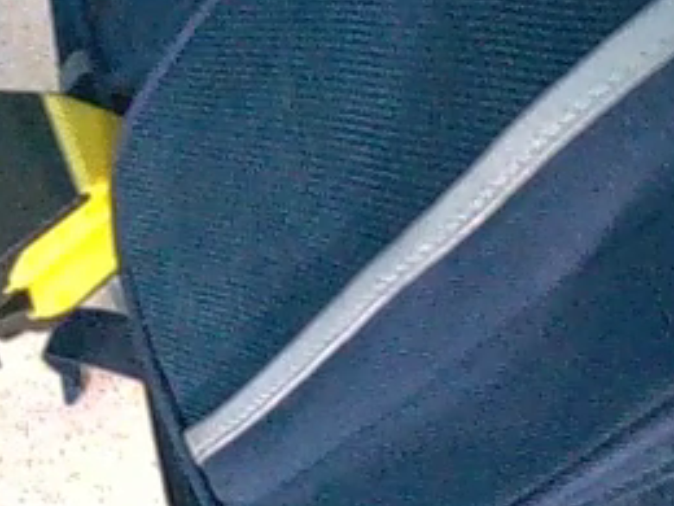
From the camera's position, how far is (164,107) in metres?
0.288

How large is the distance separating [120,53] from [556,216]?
20.4 centimetres

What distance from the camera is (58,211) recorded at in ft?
1.011

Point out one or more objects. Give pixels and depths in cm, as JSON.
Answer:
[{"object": "student bag", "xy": [631, 255], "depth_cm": 16.9}]

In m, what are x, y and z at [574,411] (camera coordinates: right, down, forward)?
(0.043, 0.028, 0.178)

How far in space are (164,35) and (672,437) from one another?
0.685 feet

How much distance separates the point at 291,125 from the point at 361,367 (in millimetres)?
61

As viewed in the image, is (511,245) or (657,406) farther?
(511,245)

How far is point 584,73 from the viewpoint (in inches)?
6.95

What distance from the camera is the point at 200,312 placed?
0.897ft

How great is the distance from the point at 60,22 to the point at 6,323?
0.456 feet

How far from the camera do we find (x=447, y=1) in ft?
0.696

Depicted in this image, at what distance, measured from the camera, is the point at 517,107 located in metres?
0.193

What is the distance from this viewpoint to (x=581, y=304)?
0.580ft

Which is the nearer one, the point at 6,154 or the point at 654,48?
the point at 654,48

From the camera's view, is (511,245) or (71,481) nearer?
(511,245)

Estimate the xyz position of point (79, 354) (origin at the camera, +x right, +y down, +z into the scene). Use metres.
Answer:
(-0.105, 0.042, 0.424)

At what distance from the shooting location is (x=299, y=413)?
241 mm
